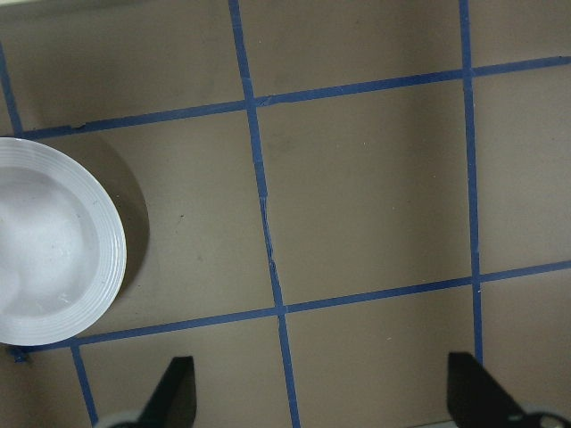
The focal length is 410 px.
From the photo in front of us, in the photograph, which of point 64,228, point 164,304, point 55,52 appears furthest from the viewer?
point 164,304

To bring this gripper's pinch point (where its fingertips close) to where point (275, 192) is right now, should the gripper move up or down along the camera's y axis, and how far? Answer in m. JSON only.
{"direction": "up", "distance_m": 0.081}

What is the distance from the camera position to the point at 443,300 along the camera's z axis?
1.656 feet

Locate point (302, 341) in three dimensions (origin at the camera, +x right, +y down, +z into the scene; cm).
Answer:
(1.5, 16.0, 50.3)

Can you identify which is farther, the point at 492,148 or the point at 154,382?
the point at 154,382

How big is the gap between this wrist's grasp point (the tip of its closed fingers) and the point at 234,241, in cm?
32.3

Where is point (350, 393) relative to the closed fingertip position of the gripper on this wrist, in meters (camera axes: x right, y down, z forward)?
(0.064, 0.172, 0.363)

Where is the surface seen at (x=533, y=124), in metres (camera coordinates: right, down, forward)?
(0.277, -0.099, 0.468)

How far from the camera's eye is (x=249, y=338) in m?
0.498

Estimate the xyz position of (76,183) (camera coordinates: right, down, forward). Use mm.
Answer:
(-216, -28, 415)

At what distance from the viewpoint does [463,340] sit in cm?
51.7

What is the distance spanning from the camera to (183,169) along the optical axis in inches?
17.80

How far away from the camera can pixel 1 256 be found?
448 millimetres

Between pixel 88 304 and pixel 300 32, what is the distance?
36.8 cm

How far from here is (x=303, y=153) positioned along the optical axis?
1.501 ft

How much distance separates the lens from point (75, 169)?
16.18 inches

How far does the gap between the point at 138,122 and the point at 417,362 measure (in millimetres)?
438

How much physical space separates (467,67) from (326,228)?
0.236 metres

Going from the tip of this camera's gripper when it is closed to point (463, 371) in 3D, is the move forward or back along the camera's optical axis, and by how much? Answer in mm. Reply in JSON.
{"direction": "back", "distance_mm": 26}

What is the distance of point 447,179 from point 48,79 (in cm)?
44.5

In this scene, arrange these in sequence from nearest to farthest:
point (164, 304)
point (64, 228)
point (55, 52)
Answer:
point (55, 52) → point (64, 228) → point (164, 304)

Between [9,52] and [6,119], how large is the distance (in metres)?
0.069

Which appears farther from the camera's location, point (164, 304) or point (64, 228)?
point (164, 304)

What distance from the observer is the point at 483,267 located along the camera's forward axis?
19.65 inches

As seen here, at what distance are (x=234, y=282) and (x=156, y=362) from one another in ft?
0.456

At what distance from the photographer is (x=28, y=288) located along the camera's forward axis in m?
0.454

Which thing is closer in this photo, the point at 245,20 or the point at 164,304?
the point at 245,20
